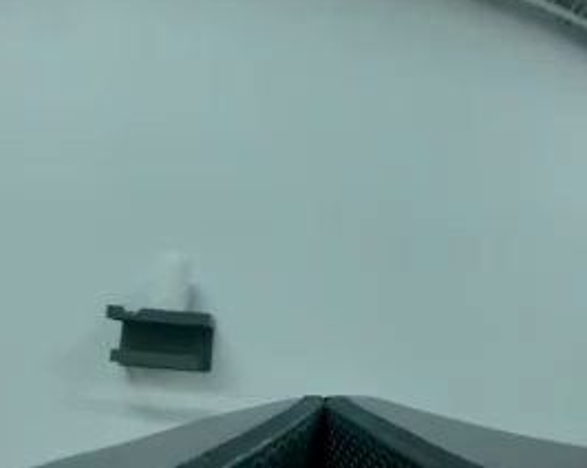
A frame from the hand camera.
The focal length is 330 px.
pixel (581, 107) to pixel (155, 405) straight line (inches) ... 69.8
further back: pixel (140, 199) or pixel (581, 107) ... pixel (581, 107)
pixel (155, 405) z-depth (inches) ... 20.9
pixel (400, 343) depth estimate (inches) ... 24.9
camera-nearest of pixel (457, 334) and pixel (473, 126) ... pixel (457, 334)
